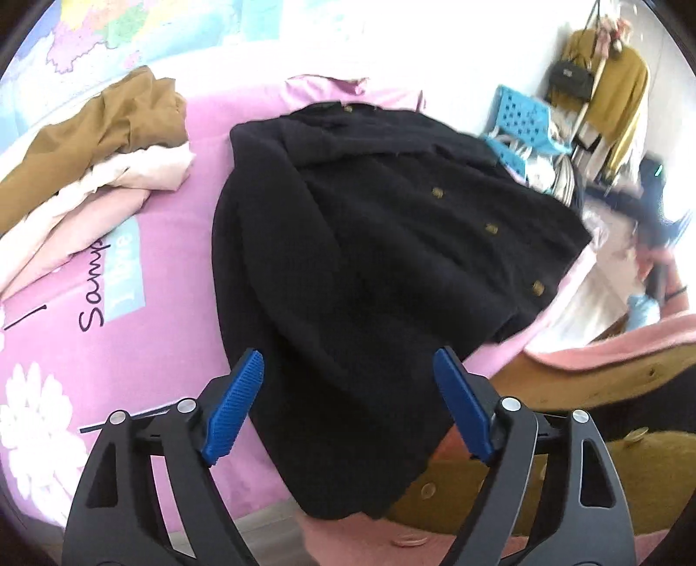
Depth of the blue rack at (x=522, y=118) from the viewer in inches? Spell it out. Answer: Twenty-five inches.
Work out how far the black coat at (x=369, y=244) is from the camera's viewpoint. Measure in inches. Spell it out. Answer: Nine inches.
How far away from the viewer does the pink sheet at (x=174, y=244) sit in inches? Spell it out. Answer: Nine inches.
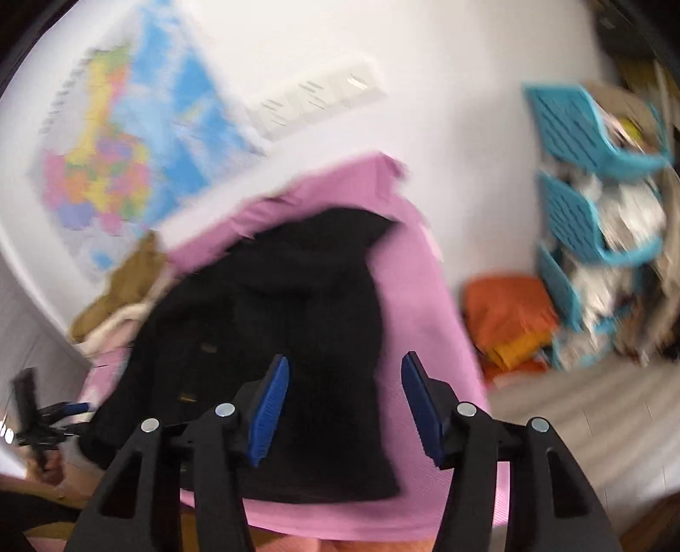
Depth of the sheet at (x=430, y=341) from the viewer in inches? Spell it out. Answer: Eight inches.
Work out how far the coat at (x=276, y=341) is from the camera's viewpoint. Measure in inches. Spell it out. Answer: Ten inches.
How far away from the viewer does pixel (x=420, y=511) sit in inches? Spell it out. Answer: Four inches.
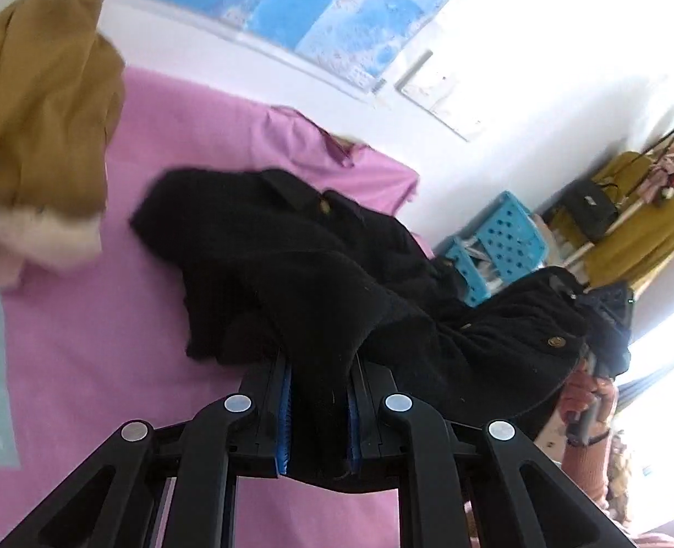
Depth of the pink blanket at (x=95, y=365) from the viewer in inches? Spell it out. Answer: Eight inches.
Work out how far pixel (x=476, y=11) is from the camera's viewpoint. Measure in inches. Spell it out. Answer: Fourteen inches.
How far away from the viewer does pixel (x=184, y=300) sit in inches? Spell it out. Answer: Eleven inches.
